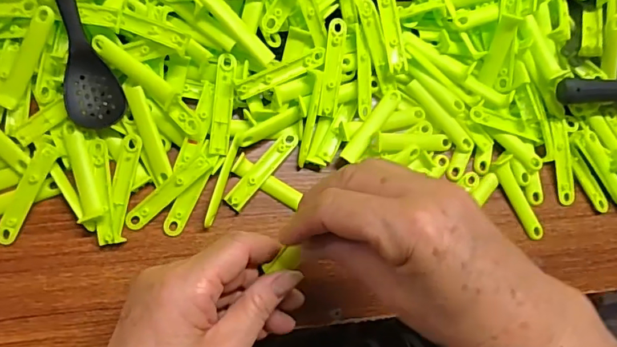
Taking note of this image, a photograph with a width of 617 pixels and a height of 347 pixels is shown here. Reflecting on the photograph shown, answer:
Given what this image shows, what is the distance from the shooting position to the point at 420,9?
1.242 feet

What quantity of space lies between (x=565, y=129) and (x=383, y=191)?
0.259 metres

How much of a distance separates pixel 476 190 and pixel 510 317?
0.620 feet

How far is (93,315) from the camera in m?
0.326

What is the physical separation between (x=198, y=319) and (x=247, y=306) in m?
0.032

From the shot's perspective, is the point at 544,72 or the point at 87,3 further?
the point at 544,72

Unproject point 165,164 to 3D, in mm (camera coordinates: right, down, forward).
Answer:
(-107, -7, 337)

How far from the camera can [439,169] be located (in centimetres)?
37.9

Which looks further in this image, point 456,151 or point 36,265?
point 456,151

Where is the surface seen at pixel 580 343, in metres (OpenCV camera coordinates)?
(0.129, 0.081, 0.214)

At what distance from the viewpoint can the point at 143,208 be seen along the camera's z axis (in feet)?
1.103

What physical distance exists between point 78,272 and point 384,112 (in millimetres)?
263

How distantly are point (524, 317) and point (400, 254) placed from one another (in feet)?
0.213

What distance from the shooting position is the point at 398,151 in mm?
367

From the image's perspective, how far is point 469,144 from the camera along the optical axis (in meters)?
0.383

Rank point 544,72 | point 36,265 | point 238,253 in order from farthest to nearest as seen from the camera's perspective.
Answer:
point 544,72 → point 36,265 → point 238,253

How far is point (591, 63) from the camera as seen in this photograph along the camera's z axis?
393mm

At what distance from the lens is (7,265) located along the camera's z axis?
32.1 cm

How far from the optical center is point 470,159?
0.389 meters

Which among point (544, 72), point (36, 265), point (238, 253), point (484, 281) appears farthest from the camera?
point (544, 72)

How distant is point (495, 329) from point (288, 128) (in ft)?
0.704

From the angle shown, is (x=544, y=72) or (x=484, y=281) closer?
(x=484, y=281)

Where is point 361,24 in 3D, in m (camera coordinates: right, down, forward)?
(0.043, -0.119, 0.361)
